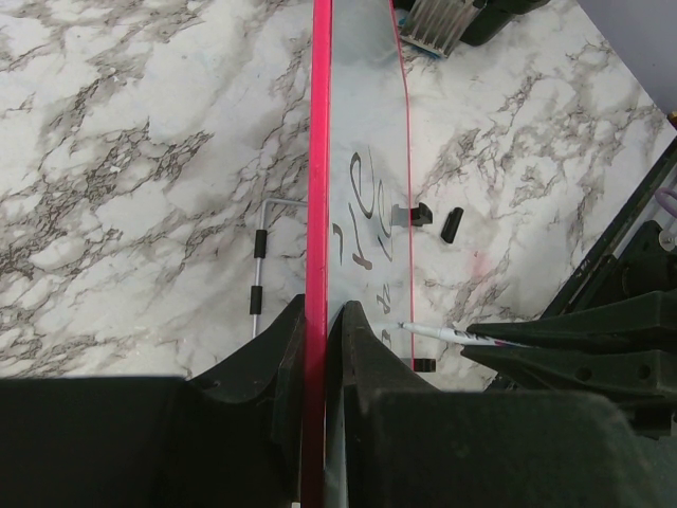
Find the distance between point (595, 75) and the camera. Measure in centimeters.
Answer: About 57.7 cm.
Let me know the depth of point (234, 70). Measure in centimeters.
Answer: It's 40.8 cm away.
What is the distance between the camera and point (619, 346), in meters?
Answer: 0.232 m, roughly.
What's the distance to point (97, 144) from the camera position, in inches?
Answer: It's roughly 14.0 in from the lens.
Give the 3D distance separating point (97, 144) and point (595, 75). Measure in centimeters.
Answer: About 63.1 cm, straight-line.
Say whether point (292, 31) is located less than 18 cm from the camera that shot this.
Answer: no
